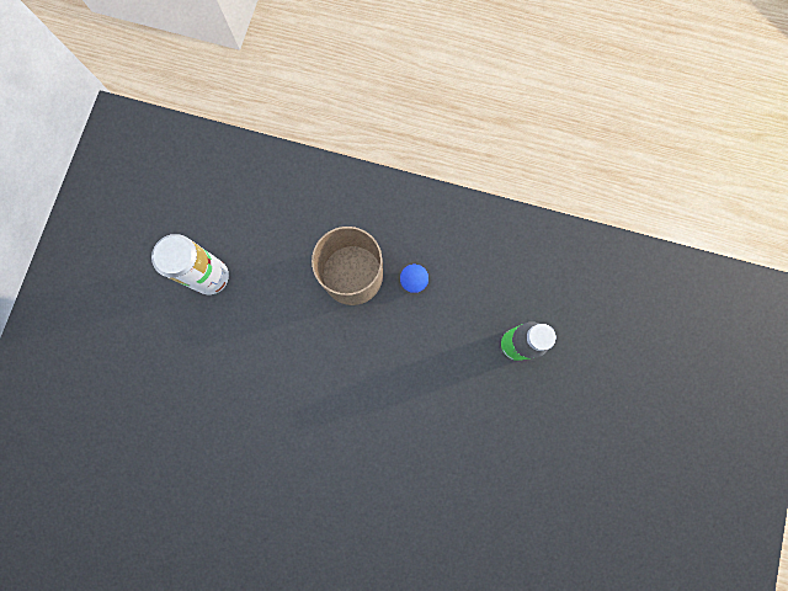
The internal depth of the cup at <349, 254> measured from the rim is 0.088 m.
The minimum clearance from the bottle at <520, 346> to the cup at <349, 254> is 0.184 m.
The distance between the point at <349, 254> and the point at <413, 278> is 0.104 m.
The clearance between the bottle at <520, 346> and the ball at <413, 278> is 0.127 m.
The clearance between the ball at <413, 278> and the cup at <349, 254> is 0.025 m.
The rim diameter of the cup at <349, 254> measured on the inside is 0.084 m.
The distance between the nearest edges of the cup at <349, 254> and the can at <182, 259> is 0.132 m.
